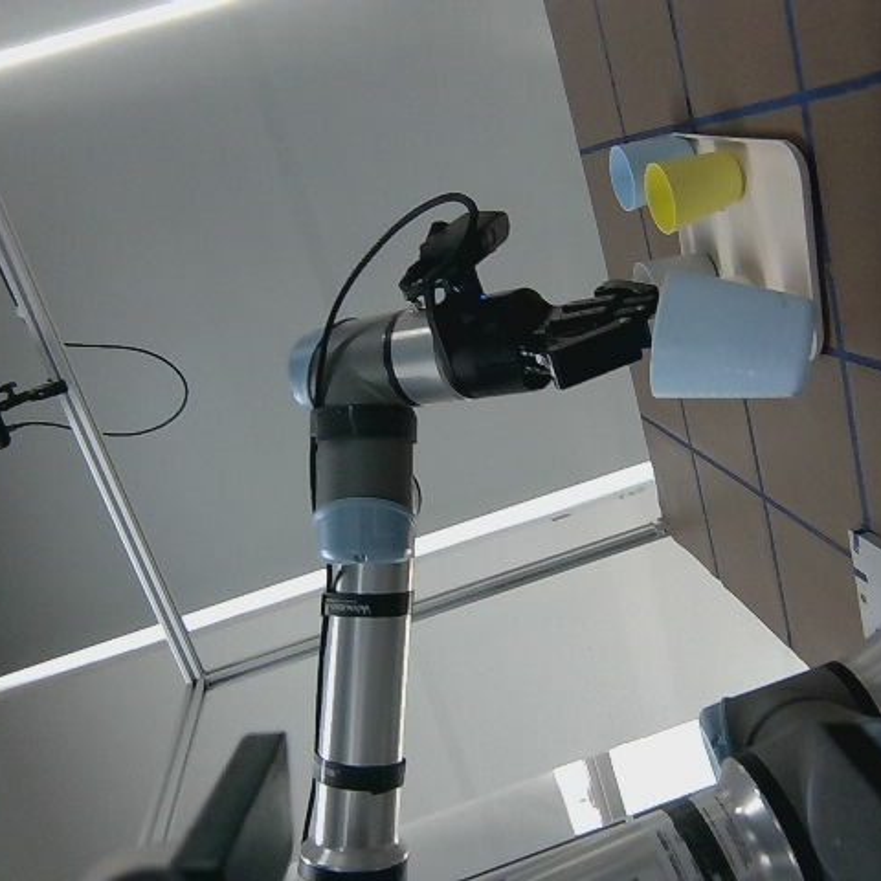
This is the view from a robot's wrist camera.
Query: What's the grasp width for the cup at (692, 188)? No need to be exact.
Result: 7 cm.
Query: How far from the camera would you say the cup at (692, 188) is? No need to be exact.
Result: 89 cm.
